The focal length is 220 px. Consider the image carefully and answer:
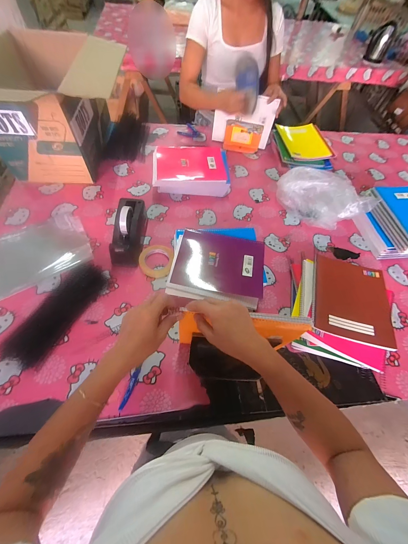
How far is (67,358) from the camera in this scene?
0.547 meters

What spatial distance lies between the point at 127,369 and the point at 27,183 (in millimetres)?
884

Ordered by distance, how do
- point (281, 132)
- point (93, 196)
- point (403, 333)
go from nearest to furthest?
point (403, 333) < point (93, 196) < point (281, 132)

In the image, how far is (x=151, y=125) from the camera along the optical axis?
1.110 metres

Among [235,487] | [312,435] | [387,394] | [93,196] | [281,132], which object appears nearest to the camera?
[235,487]

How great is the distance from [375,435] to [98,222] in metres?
1.948

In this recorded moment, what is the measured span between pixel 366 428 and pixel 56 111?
2180 millimetres

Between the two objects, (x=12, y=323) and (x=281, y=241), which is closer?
(x=12, y=323)

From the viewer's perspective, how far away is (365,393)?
1.863ft

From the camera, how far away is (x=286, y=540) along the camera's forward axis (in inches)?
7.23

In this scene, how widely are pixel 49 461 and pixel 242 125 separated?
1.197m

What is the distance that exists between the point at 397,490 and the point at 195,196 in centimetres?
87.0

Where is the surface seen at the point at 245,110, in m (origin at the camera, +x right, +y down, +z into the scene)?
(0.166, -0.645, 0.888)

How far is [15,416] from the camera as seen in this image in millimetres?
488

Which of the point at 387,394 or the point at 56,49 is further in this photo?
the point at 56,49

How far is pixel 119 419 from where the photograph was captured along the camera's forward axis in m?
0.499

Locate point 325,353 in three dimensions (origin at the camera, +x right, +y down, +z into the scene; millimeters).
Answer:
(316, 214, 581)

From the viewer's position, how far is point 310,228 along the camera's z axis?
0.834 metres

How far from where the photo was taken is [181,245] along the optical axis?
67.5 centimetres

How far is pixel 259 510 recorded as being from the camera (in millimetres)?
215

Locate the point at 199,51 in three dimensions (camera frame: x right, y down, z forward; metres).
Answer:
(-0.018, -0.922, 0.929)

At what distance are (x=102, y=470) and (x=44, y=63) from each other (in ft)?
6.228

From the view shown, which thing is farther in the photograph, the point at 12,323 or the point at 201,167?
the point at 201,167
